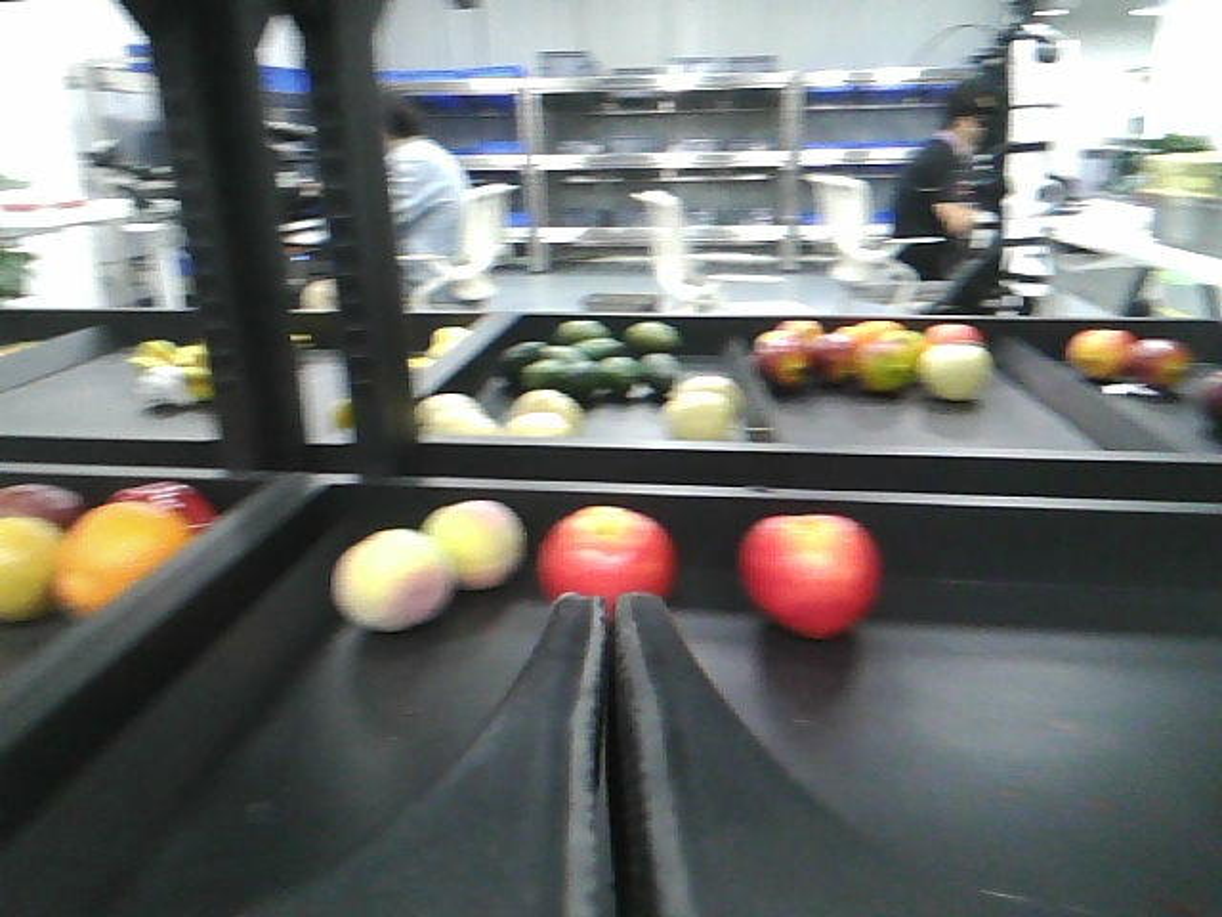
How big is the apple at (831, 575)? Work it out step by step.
True size: about 10.3 cm
Edge pixels: (741, 575), (881, 575)
Size in pixels = 881 - 741 = 140 px
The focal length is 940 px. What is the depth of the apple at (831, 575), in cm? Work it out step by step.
Depth = focal length * true size / size in pixels = 940 * 10.3 / 140 = 69.2 cm
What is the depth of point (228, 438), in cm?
89.5
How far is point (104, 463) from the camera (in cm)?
100.8
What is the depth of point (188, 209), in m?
0.832
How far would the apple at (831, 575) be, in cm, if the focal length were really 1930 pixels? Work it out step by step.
Depth = focal length * true size / size in pixels = 1930 * 10.3 / 140 = 142.0 cm
